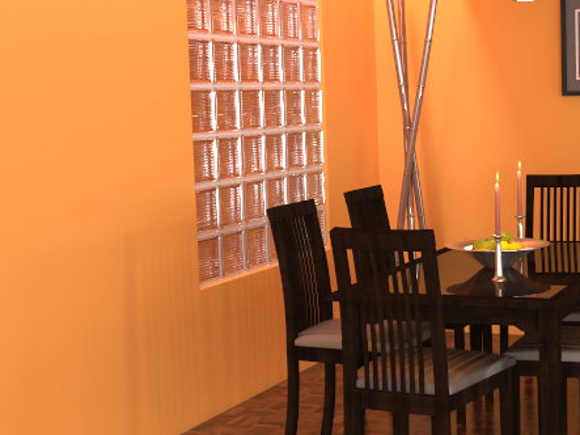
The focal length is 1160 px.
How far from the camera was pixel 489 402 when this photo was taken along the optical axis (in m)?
4.20

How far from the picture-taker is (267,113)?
4.61 metres

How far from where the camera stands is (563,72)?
511cm

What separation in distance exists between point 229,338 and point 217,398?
23 cm

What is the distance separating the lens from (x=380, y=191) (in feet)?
14.2

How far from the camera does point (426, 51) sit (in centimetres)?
508

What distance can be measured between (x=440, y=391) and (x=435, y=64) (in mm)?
2794

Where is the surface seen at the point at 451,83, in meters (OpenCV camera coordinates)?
(0.75, -0.63, 5.38)

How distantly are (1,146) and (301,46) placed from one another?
6.23ft

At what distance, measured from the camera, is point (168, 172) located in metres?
3.95

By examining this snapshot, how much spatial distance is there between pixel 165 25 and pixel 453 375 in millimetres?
1651

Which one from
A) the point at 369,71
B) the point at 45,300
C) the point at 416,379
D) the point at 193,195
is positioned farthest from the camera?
the point at 369,71

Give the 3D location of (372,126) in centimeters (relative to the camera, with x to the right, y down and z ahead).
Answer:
(39, -43, 551)

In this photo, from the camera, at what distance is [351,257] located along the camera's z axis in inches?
209

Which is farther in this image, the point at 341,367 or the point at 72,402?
the point at 341,367

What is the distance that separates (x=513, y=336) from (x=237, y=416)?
166cm

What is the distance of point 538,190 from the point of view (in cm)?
524

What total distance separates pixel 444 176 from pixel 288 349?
81.6 inches

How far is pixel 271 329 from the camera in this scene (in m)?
4.62

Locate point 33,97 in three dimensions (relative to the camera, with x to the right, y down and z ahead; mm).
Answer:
(-709, -334, 3343)

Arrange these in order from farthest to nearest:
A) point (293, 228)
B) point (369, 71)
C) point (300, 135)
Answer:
point (369, 71)
point (300, 135)
point (293, 228)

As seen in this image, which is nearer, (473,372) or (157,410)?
(473,372)

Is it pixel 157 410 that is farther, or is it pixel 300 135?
pixel 300 135
